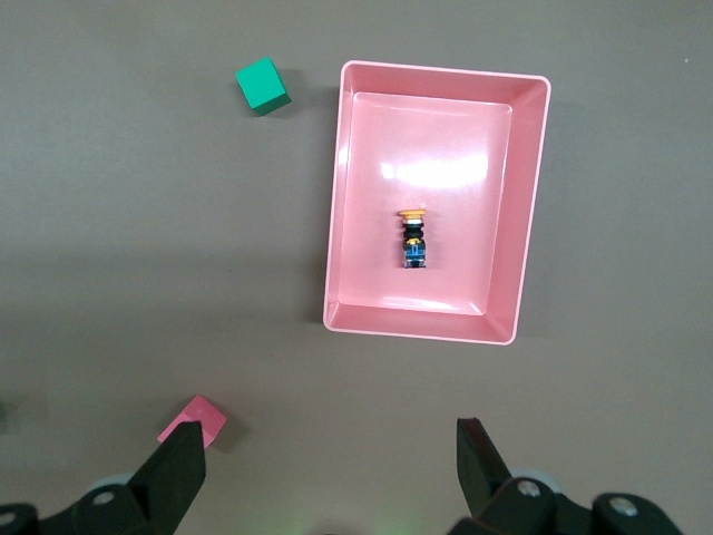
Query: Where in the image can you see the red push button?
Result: Not found.
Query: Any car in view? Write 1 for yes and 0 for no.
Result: 0
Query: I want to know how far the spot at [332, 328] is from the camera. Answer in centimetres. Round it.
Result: 54
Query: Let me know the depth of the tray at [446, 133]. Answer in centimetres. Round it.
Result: 59
